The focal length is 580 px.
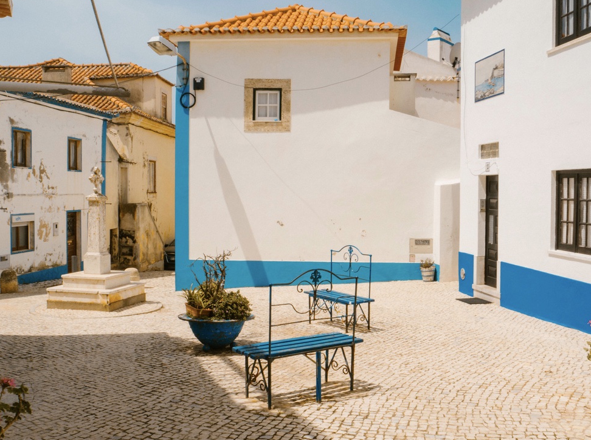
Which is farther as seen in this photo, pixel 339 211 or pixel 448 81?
pixel 448 81

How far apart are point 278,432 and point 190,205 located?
905 cm

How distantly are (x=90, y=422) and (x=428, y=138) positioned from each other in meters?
10.2

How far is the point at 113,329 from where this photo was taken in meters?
9.39

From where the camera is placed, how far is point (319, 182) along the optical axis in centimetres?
1331

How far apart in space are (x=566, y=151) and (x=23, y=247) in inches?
591

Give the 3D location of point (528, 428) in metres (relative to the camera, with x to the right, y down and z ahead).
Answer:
(1.94, 1.74, 4.81)

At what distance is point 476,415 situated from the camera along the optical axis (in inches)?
203

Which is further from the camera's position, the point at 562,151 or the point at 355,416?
the point at 562,151

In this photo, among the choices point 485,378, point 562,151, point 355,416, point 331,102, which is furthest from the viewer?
point 331,102

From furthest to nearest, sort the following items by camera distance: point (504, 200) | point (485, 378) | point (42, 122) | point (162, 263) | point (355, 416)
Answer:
1. point (162, 263)
2. point (42, 122)
3. point (504, 200)
4. point (485, 378)
5. point (355, 416)

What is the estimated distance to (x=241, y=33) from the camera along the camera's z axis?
42.4 feet

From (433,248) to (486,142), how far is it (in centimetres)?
330

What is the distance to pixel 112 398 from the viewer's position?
19.0 feet

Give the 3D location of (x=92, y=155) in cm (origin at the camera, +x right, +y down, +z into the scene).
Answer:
(-716, -229, 2031)

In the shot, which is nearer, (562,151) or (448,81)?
(562,151)

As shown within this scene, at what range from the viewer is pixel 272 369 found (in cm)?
671

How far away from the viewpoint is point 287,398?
5751mm

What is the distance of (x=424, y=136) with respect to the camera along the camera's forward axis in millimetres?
13290

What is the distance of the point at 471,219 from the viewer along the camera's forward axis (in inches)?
453

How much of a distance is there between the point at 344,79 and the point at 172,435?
33.0 feet

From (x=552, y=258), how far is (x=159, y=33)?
952 centimetres

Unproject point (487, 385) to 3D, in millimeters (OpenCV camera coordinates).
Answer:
(2015, 1732, 6054)
